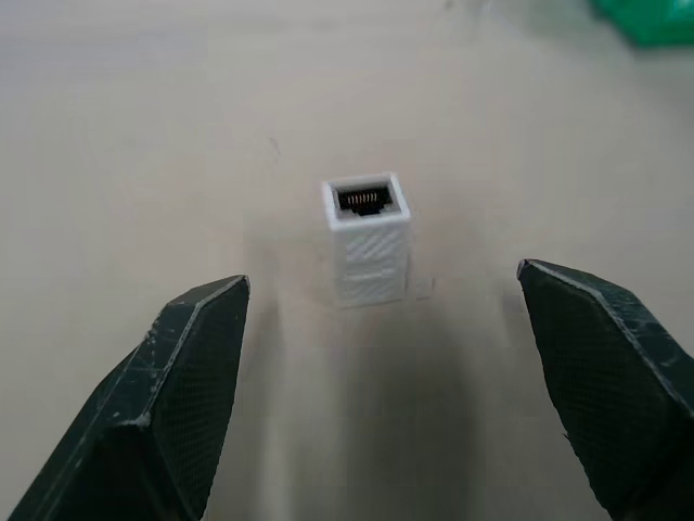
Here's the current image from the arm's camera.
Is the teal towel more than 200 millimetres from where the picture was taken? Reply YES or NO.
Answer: I can't see the teal towel here.
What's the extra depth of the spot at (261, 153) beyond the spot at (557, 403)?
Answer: Just about 70 millimetres.
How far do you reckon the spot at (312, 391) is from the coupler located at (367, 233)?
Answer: That's roughly 40 millimetres.
